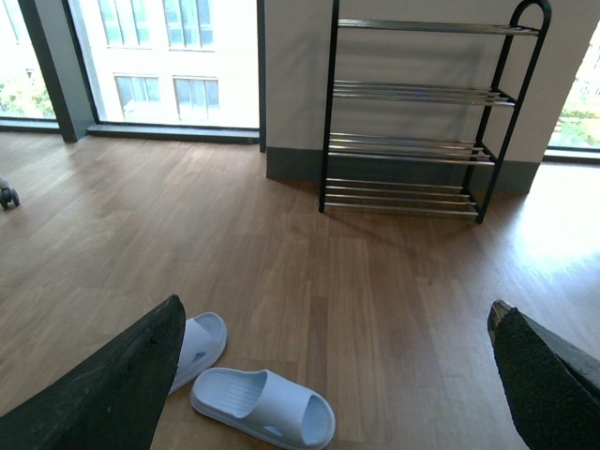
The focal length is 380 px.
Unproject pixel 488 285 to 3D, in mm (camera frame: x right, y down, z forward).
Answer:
(430, 125, 843)

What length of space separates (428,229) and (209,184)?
73.1 cm

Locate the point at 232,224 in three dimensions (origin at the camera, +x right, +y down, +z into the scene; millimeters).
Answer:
(-188, -17, 1063)

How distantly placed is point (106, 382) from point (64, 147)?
1870 mm

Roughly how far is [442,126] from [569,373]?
120.9cm

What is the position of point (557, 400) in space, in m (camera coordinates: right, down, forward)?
(0.052, 0.035, 0.075)

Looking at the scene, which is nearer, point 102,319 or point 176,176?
point 102,319

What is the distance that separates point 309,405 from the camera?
55.4cm

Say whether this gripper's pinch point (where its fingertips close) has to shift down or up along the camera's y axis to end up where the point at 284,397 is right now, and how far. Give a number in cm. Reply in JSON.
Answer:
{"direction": "down", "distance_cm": 22.5}

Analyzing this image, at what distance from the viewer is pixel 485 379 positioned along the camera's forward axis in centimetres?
64.1

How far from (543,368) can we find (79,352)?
774 millimetres

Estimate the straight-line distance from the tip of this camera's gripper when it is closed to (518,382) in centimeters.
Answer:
4.7

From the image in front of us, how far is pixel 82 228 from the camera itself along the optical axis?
1035mm

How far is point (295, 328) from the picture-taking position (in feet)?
2.406

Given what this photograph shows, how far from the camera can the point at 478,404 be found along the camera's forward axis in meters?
0.602

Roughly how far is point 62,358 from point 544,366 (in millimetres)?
782

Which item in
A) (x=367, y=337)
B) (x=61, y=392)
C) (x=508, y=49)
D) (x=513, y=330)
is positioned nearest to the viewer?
(x=61, y=392)

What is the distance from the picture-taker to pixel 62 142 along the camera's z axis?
165.7 cm

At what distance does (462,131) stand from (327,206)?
1.587ft

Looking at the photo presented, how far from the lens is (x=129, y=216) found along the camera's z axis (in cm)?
109.8

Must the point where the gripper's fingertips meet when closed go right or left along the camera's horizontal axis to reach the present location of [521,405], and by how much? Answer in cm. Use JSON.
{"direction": "right", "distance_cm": 4.2}

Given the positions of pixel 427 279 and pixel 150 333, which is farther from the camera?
pixel 427 279

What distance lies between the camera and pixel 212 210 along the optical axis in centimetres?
113.2

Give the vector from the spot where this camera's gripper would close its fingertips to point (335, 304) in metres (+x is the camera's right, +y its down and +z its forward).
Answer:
(0.066, 0.134, 0.688)

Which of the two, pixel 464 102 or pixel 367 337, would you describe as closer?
pixel 367 337

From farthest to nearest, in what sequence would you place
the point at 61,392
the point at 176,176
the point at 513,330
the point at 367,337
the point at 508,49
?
1. the point at 176,176
2. the point at 508,49
3. the point at 367,337
4. the point at 513,330
5. the point at 61,392

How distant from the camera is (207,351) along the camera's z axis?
2.087ft
